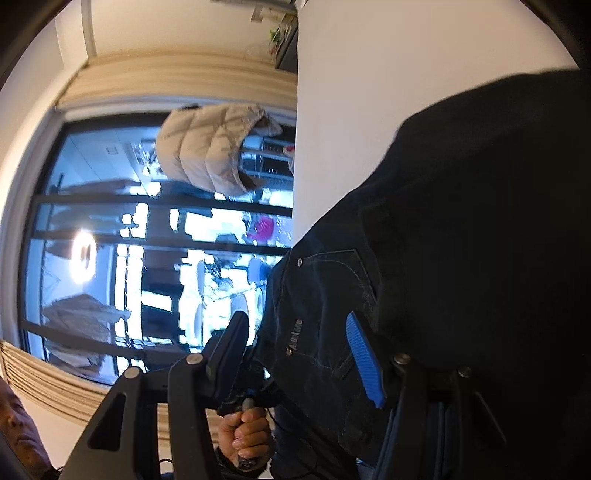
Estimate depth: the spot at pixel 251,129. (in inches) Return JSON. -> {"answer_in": 42.7}
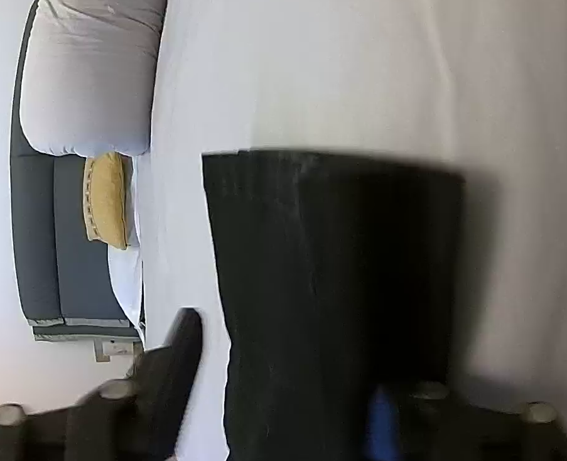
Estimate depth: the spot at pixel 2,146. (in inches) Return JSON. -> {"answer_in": 75.9}
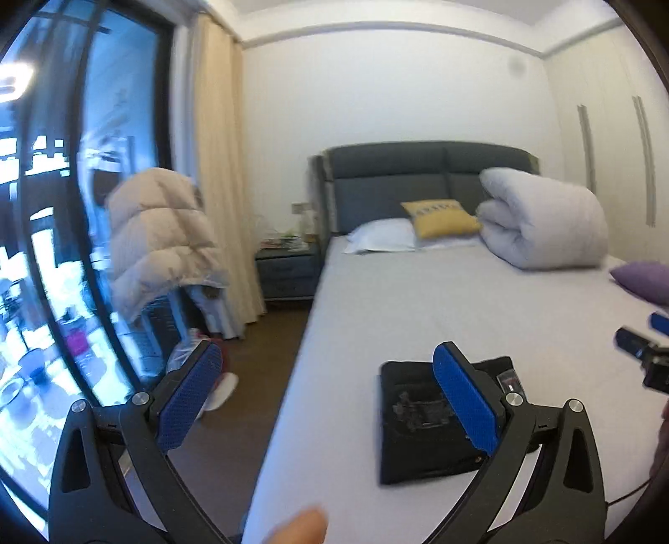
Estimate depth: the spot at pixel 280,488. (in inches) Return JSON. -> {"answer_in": 10.9}
